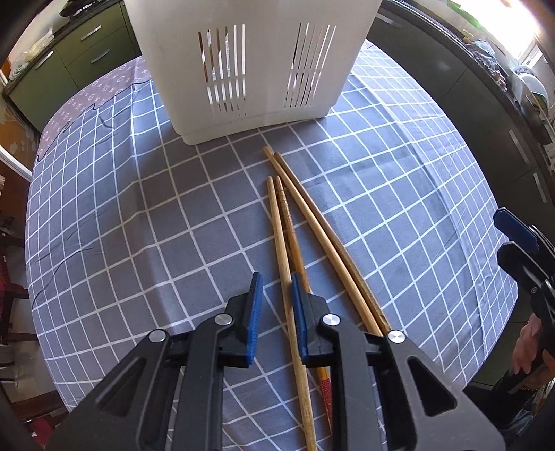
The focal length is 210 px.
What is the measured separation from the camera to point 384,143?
173 millimetres

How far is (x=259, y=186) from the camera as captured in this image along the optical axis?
5.86 inches

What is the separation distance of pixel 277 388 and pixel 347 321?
8.4 centimetres

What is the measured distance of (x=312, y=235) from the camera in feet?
0.47

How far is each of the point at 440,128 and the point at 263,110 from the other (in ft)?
0.79

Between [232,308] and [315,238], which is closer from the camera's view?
[232,308]

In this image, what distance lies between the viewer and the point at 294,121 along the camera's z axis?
0.17 metres

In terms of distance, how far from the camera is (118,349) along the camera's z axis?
0.11m

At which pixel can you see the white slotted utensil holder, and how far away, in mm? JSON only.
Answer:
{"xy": [250, 62], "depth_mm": 95}

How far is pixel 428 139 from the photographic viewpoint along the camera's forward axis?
0.19 meters

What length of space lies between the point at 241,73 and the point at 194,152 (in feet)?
0.24

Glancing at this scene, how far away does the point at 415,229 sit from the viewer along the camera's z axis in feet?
0.50

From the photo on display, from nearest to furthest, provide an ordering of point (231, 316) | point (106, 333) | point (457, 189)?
point (231, 316), point (106, 333), point (457, 189)

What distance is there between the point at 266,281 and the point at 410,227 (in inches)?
4.87

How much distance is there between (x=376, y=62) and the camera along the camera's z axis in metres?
0.23

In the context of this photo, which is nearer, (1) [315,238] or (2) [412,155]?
(1) [315,238]

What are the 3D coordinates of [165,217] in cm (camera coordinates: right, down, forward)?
(-7.8, -0.7, 13.7)

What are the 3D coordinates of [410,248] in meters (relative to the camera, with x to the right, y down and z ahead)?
(0.109, 0.017, 0.147)
